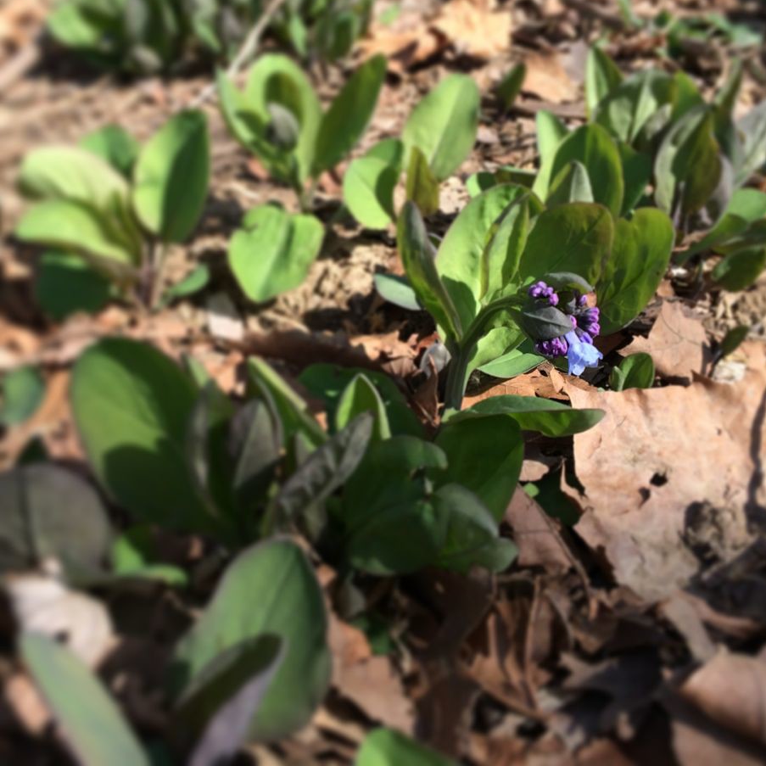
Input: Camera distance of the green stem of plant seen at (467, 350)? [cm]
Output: It's roughly 52.8 cm from the lens.
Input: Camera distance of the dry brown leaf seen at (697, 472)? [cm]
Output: It's roughly 52.2 cm from the lens.
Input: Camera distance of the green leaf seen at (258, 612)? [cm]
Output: It's roughly 42.5 cm from the lens.
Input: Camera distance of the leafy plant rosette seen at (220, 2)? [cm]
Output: It's roughly 95.3 cm from the lens.
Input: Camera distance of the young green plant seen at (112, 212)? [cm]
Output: It's roughly 72.4 cm from the lens.
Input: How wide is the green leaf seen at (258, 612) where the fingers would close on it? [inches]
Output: Around 1.9 in, I'd say.
